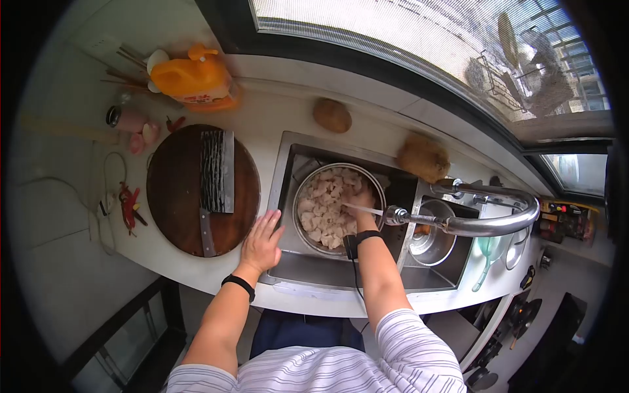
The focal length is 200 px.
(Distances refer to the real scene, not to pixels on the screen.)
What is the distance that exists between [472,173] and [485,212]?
0.179 metres

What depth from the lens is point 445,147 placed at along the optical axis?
46.5cm

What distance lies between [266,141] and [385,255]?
1.305ft

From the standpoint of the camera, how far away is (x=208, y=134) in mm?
420

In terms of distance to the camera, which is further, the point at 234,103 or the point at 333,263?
the point at 333,263

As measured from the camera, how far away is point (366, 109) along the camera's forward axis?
45.4cm

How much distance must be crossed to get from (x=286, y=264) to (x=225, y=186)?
0.363 meters

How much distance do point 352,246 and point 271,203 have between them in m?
0.241

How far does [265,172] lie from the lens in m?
0.486

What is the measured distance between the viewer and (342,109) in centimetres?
43.3

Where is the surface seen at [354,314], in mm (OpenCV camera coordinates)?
(122, 367, 520)

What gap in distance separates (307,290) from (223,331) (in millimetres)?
300

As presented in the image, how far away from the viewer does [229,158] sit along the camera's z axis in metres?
0.434

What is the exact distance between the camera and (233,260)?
48.8 cm

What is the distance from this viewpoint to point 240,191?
444mm

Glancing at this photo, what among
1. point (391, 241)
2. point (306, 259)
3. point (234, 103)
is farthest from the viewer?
point (306, 259)

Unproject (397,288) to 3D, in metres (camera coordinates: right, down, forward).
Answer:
(0.178, 0.201, 0.364)

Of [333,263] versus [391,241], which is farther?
[333,263]

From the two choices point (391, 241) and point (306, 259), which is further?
point (306, 259)

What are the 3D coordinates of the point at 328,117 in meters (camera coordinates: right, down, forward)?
(0.034, -0.169, 0.428)

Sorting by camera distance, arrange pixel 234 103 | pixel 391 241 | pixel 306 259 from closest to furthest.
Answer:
pixel 234 103
pixel 391 241
pixel 306 259

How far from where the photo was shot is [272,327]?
1.706 feet

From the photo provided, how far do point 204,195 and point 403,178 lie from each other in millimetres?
672
